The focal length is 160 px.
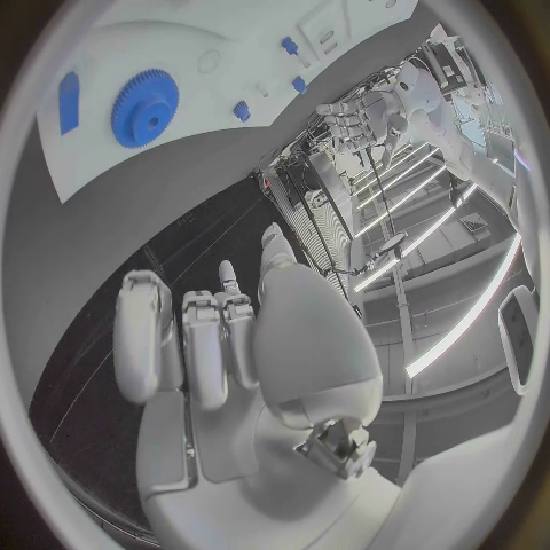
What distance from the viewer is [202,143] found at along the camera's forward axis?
0.656 ft

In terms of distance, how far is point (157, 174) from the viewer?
0.172m

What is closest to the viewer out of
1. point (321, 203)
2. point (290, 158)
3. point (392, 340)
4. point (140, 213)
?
point (140, 213)

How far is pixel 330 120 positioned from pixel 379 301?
349.2 centimetres

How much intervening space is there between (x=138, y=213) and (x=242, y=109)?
215 millimetres

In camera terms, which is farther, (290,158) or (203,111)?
(290,158)

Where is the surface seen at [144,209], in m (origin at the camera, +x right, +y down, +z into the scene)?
(-0.217, -0.092, 0.208)

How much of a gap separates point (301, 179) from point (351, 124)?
1.306m

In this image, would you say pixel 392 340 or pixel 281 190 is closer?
pixel 281 190

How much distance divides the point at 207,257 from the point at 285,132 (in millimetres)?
561

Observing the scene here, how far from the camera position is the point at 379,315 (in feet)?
8.634

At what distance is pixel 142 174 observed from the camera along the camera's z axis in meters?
0.145

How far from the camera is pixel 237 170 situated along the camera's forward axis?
0.457 meters

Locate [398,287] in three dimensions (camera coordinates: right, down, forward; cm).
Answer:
(232.8, 17.0, 221.0)

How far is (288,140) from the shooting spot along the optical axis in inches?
21.73

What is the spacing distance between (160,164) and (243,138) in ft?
0.649

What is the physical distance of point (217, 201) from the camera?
30.36 inches

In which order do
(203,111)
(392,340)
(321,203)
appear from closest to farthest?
(203,111), (321,203), (392,340)

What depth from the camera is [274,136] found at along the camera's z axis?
1.364 feet

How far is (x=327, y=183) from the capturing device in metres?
0.611

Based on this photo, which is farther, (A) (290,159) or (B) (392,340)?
(B) (392,340)

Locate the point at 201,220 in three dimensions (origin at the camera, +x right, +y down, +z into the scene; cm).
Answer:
(-34.2, -22.0, 70.9)

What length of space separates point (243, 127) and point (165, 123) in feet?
0.666
